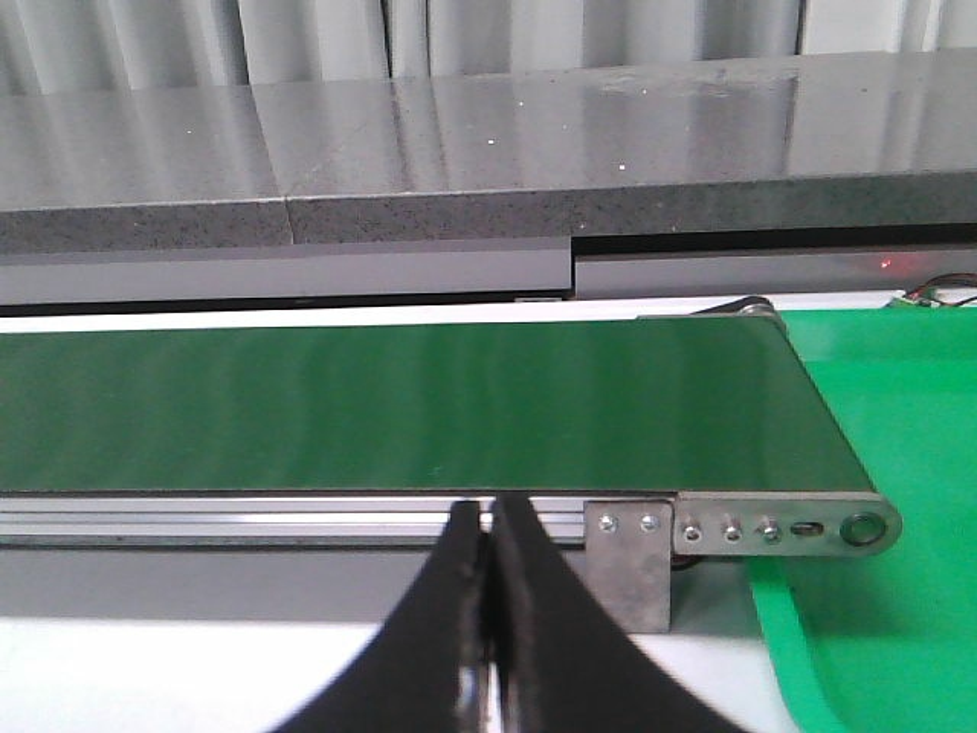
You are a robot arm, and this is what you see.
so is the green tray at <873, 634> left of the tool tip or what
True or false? false
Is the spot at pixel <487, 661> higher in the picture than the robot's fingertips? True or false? false
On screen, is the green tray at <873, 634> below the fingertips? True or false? true
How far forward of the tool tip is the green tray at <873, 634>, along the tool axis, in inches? 5.8
